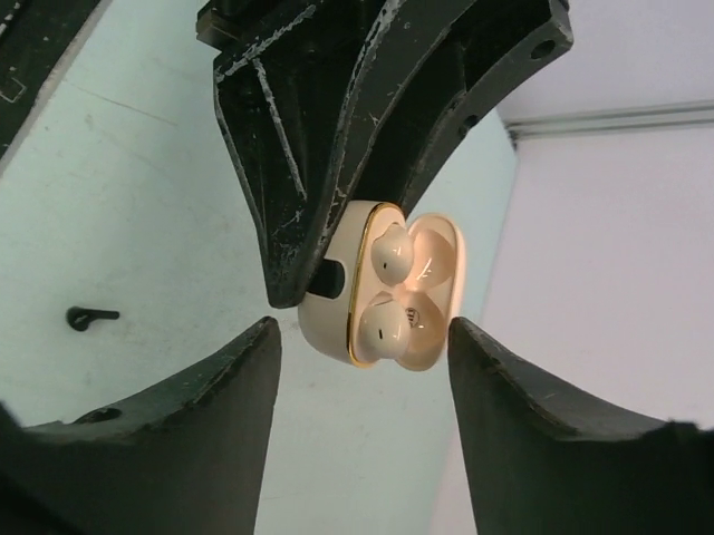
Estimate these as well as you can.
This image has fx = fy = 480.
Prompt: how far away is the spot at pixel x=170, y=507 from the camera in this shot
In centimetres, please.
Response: 6.8 centimeters

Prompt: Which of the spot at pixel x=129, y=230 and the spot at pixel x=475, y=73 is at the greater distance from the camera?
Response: The spot at pixel x=129, y=230

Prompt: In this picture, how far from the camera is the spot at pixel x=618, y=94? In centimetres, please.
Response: 81.1 centimeters

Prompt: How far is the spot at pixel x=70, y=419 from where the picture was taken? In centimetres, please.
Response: 30.5 centimeters

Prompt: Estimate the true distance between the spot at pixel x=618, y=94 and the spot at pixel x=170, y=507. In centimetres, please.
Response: 94.3 centimeters

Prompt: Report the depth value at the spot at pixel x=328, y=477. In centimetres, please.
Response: 52.7 centimeters

